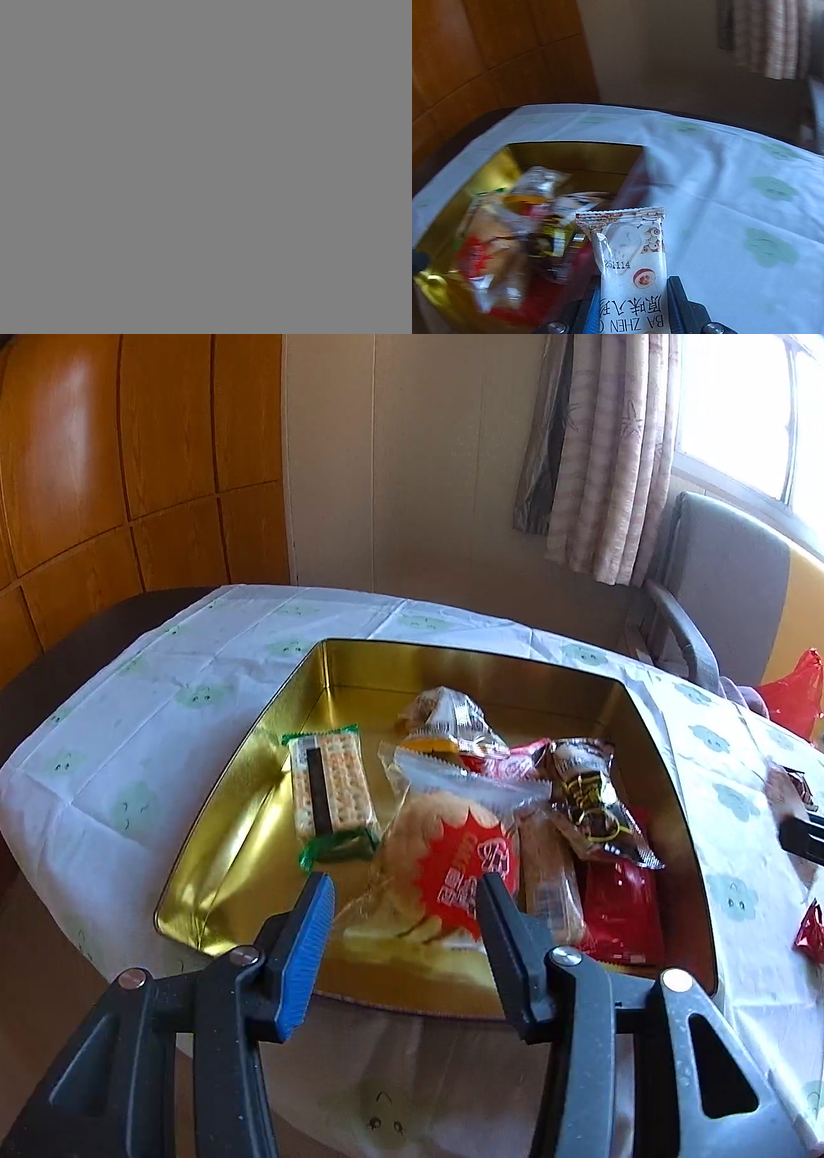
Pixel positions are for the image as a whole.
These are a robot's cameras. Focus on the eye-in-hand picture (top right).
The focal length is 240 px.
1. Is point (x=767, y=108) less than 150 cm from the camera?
Yes
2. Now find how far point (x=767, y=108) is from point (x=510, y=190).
1297 mm
